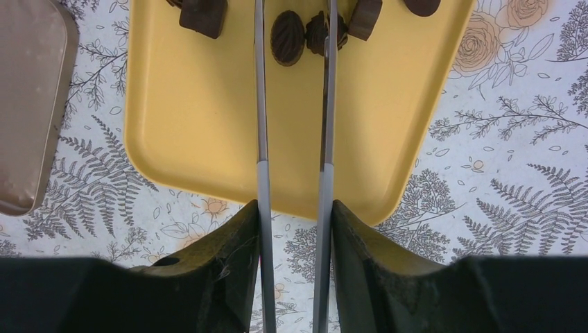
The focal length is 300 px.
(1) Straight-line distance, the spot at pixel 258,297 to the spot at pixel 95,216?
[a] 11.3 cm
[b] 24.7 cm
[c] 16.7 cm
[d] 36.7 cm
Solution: c
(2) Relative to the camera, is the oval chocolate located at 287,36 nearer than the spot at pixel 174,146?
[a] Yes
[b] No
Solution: a
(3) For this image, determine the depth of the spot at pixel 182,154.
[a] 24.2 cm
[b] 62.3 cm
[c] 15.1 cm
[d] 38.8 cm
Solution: a
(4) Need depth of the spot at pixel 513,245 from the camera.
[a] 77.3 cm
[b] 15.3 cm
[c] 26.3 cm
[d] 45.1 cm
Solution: c
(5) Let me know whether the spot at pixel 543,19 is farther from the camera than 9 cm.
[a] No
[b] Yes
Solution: b
